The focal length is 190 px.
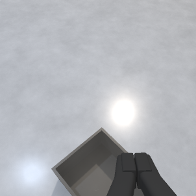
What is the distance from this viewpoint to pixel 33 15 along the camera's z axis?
0.71 m

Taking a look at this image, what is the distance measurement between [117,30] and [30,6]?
1.132ft

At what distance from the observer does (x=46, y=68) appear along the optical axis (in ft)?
1.81

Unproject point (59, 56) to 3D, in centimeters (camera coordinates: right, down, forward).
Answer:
(-11.1, -12.3, 58.1)

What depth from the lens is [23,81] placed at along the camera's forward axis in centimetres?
52.2

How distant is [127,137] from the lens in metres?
0.42

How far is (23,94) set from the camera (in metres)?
0.49

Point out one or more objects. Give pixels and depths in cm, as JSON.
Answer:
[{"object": "bin", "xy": [97, 177], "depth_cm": 36.7}]

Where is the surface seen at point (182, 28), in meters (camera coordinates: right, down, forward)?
(0.300, -0.246, 0.666)

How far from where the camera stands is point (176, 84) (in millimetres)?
510

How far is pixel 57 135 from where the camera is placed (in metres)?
0.43

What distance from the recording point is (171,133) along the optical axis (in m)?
0.42
